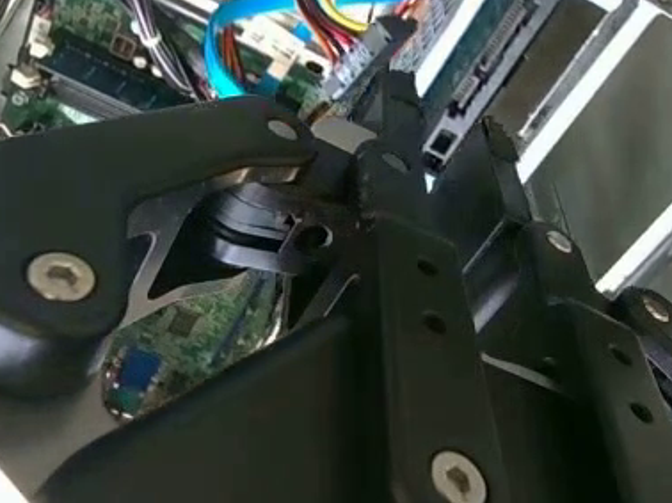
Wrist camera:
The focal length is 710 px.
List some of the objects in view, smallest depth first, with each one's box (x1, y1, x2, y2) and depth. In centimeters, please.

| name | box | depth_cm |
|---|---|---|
| green circuit board | [2, 89, 92, 135] | 36.0 |
| green circuit board | [103, 272, 279, 418] | 44.5 |

